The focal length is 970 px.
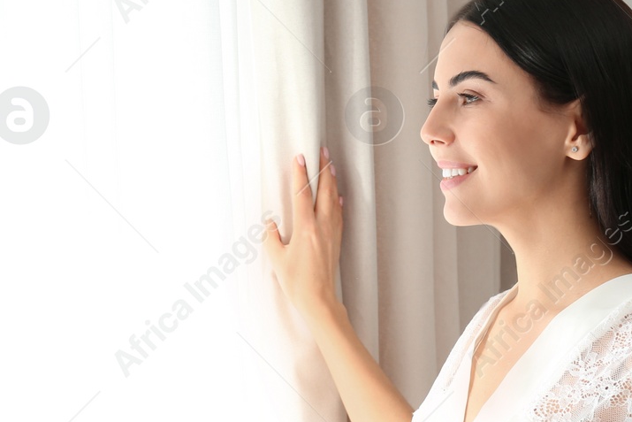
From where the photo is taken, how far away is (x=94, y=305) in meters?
1.11

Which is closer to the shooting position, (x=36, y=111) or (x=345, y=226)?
(x=36, y=111)

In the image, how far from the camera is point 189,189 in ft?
4.02

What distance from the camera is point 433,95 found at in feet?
4.73

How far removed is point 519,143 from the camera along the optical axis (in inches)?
45.7

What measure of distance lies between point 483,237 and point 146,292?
2.32ft

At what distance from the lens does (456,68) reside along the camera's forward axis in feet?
3.98

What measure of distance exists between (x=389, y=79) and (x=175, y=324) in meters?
0.50

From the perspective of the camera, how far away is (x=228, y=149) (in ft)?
4.17

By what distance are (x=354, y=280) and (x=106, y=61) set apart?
457 mm

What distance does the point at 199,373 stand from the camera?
1.22m

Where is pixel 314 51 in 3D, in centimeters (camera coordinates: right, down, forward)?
(0, -21, 132)

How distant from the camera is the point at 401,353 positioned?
1.43m

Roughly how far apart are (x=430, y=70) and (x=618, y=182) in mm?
418

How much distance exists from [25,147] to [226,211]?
30cm

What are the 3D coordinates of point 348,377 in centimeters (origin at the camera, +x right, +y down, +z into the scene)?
(4, 22, 127)

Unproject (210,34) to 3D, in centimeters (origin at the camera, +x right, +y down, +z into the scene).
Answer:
(-13, -22, 124)

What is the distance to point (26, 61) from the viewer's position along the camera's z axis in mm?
1073

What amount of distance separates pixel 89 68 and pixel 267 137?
0.91 ft

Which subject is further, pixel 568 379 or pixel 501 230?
pixel 501 230
